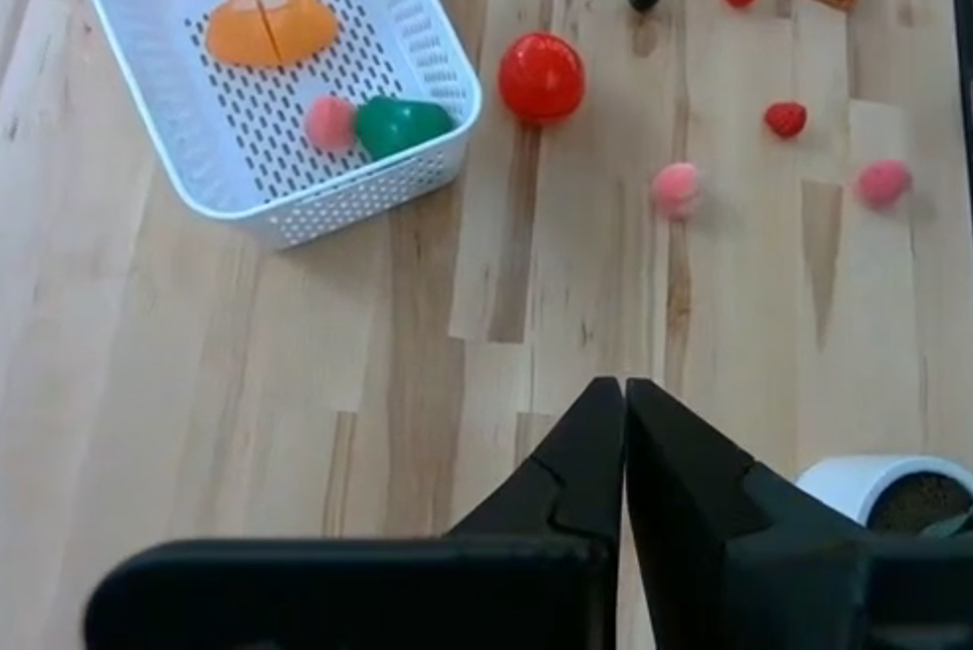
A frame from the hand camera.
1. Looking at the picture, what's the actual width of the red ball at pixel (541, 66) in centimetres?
5.2 centimeters
